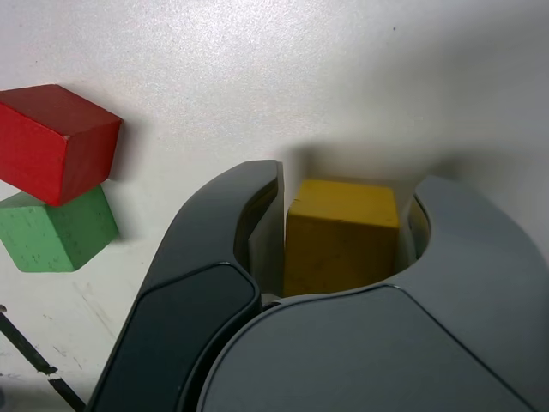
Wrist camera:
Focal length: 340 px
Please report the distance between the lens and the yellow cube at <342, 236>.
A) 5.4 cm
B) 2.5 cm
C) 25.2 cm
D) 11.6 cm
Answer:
D)
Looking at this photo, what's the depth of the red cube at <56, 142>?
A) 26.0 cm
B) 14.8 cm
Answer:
B)
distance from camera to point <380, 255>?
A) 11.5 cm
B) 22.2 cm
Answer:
A)
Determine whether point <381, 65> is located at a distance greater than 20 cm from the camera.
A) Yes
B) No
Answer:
B)
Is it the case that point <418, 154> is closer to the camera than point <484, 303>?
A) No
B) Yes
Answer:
A)
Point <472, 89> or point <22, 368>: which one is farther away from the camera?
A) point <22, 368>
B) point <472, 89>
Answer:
A)
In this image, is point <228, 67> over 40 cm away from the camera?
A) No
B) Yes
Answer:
A)
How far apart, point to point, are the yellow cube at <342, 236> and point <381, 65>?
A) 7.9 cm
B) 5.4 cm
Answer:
A)
